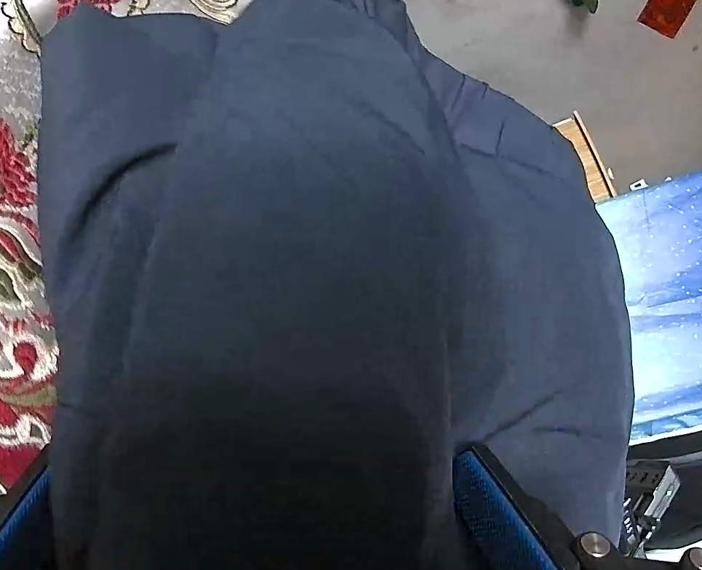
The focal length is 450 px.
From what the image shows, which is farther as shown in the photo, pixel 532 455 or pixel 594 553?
pixel 532 455

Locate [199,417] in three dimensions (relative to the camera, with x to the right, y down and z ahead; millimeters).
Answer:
(-26, 24, 74)

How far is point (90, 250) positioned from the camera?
3.44 inches

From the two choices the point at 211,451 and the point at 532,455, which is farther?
the point at 532,455

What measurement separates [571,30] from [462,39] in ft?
1.97

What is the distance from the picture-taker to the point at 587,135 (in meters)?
1.35

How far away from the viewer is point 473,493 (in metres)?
0.10

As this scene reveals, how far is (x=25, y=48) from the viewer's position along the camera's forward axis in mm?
95

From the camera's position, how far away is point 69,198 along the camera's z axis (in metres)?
0.09

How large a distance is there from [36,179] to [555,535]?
143 mm

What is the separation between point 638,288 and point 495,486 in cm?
118.6

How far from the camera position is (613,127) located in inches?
95.21

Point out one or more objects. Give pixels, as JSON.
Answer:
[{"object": "garment", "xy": [318, 251]}]

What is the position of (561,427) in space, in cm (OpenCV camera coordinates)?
(7.0, 4.4, 12.9)

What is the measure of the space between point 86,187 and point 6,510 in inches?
2.86

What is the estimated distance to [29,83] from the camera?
95 mm

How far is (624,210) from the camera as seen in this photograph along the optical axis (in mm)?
1039

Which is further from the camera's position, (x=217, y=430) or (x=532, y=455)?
(x=532, y=455)
